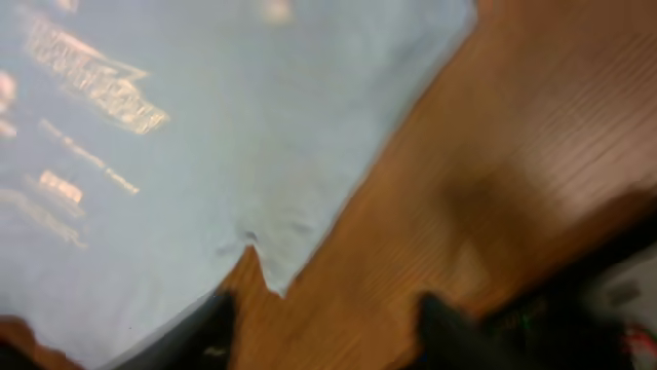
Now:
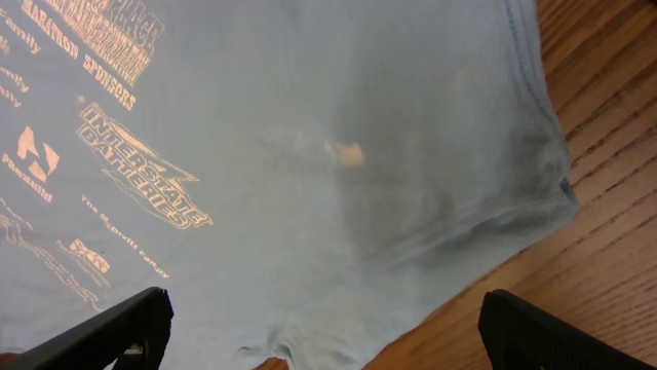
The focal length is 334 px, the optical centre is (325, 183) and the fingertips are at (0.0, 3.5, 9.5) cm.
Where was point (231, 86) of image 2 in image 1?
out of view
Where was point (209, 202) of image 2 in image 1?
[163, 97]
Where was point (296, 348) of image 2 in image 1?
[260, 231]
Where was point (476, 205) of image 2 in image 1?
[392, 33]
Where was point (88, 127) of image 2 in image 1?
[38, 42]
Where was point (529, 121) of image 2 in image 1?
out of view
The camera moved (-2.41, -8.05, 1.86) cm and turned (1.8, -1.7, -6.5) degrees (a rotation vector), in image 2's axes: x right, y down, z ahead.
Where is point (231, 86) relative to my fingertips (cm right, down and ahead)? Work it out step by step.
In image 1: out of view, so can't triangulate
Depth by eye ≈ 18.5 cm
Right of the camera = (x - centre x) × depth / focal length = (231 - 325) × 18.5 / 334 = -5.2 cm
Down from the camera = (y - centre y) × depth / focal length = (86 - 183) × 18.5 / 334 = -5.4 cm
Offset = (right, down, depth) - fingertips = (-5.2, -5.4, 18.5) - (0.0, 3.5, 9.5) = (-5.2, -8.9, 9.0) cm
Between the fingers? no
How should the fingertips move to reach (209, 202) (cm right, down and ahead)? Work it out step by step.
In image 1: (163, 97)
Lens distortion: small
Corrected for the turn = (163, 97) rotated by (-1.8, 1.7, 6.5) degrees = (186, 92)
Shift in y = 92 - 202 = -110 px
Pixels from centre = 92 - 183 = -91 px
Depth = (focal length × move down - pixels from centre × move ahead) / shift = (334 × (-8.05) - (-91) × 1.86) / (-110) = (-2688.7 - (-169.26)) / (-110) = -2519.44 / (-110) = 22.9 cm
Right of the camera = (x - centre x) × depth / focal length = (209 - 325) × 22.9 / 334 = -8.0 cm
Down from the camera = (y - centre y) × depth / focal length = (202 - 183) × 22.9 / 334 = 1.3 cm
Offset = (right, down, depth) - fingertips = (-8.0, 1.3, 22.9) - (0.0, 3.5, 9.5) = (-8.0, -2.2, 13.4) cm
Between the fingers? no
